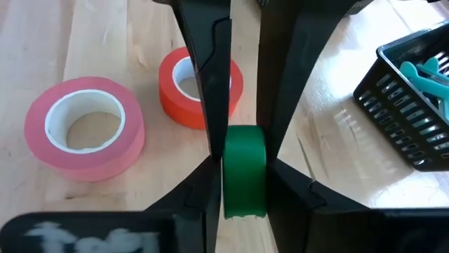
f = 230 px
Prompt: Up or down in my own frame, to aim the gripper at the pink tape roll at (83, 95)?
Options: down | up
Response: up

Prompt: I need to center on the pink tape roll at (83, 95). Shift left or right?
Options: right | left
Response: left

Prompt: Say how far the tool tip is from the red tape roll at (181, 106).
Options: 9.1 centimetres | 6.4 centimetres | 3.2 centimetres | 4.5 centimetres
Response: 6.4 centimetres

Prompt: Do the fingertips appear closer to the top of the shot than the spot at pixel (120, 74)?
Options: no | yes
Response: no

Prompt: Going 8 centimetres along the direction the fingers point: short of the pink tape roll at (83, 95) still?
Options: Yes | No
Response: No

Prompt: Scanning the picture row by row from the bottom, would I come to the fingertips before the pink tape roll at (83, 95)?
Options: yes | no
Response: yes

